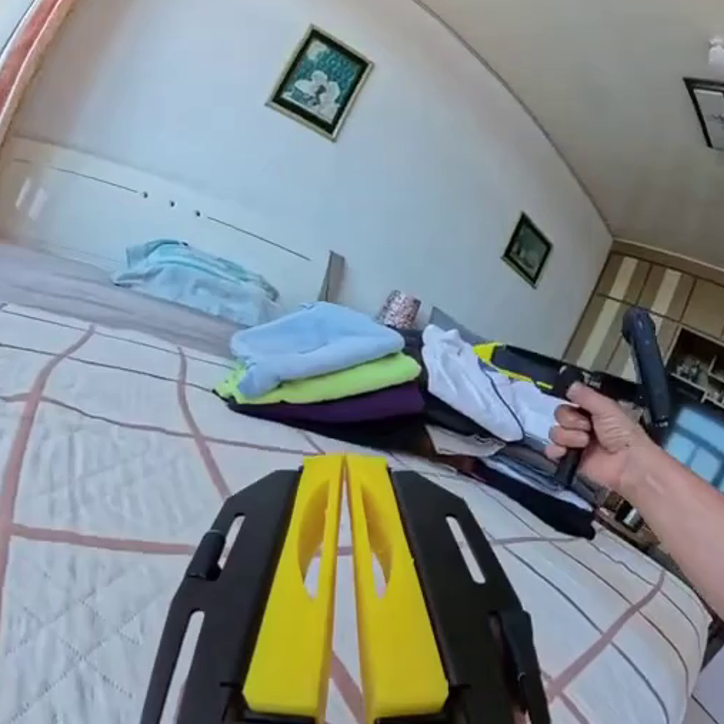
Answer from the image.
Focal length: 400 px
1. Please report the distance between the lens and point (207, 436). In centimeters, please.
around 48.8 cm
2. What is the depth value of point (110, 319) (centimeters)?
around 90.3 cm
3. I'd like to know the distance between point (561, 574) and point (292, 397). In centimeters, please.
around 54.5 cm
4. Which has the larger distance to the camera, point (292, 397) or point (179, 270)?
point (179, 270)
5. Give me the range from the camera to point (549, 309). In centimeters, please.
around 425.1 cm
6. Camera-to-point (561, 574) range (centimeters)?
around 53.7 cm
7. What's the depth of point (407, 127) in this frame (centimeters)?
around 273.9 cm
